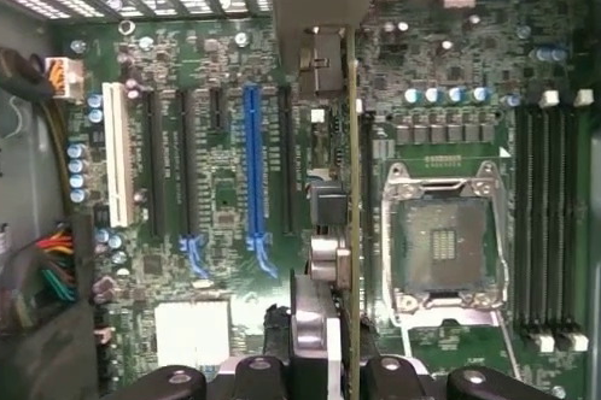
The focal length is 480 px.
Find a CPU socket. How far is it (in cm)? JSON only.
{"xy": [443, 239], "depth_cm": 29.3}
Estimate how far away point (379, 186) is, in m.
0.29
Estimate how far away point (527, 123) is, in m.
0.29
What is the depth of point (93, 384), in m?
0.28
